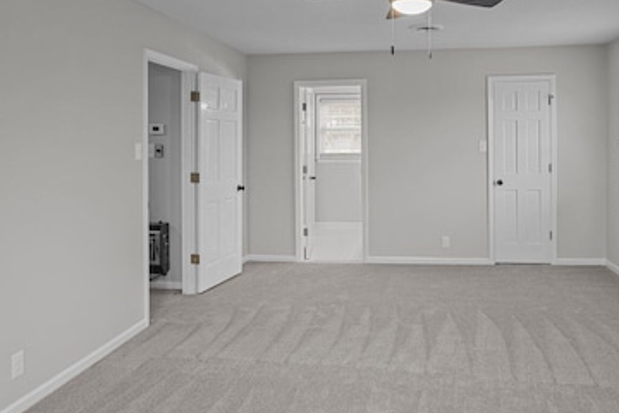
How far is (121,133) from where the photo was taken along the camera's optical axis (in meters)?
4.02

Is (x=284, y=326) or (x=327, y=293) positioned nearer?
(x=284, y=326)

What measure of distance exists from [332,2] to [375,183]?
2.71 meters

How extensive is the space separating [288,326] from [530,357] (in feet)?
5.78

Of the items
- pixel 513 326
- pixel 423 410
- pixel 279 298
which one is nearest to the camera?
pixel 423 410

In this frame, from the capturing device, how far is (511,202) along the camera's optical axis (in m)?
5.95

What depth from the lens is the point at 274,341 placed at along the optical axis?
405 cm

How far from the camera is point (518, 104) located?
582 cm

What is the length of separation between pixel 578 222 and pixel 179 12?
4550 mm

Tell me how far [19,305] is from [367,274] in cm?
341

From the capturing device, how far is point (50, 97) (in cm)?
329

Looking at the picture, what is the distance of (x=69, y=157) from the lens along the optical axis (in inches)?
138

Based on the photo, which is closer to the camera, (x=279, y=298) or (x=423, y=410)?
(x=423, y=410)

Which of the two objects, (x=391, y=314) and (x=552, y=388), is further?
(x=391, y=314)

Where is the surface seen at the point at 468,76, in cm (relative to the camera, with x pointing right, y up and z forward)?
(177, 143, 589)

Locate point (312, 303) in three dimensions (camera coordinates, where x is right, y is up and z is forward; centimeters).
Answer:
(5, -81, 492)

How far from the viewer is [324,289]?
5341 millimetres

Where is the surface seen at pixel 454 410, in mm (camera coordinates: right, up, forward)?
(759, -1038, 2927)

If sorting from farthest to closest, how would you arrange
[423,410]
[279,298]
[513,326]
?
[279,298] → [513,326] → [423,410]

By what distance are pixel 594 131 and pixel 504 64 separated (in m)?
1.21

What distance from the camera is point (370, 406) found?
3.02m

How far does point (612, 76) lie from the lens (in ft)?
17.7

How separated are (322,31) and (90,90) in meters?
2.17
